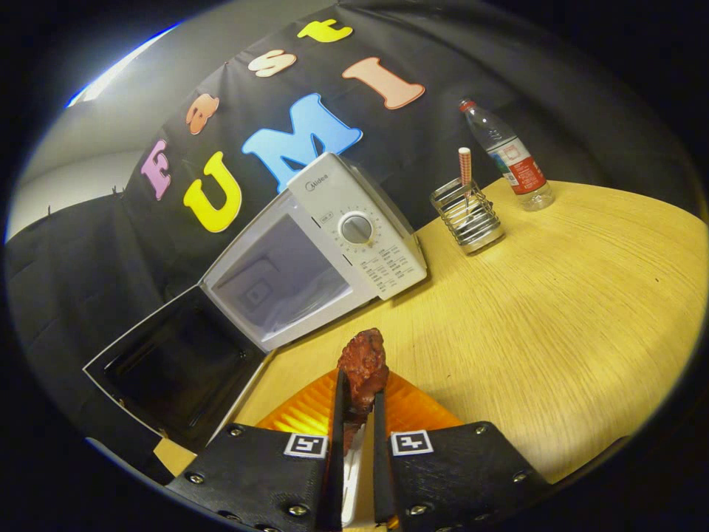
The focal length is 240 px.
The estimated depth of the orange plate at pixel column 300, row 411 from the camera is 0.088 m.
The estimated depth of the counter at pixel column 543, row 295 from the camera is 0.158 m.
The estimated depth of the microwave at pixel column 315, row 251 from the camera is 0.371 m.
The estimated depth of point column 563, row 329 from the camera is 0.114 m.
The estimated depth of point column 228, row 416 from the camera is 0.283 m.
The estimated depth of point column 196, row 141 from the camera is 0.758 m.
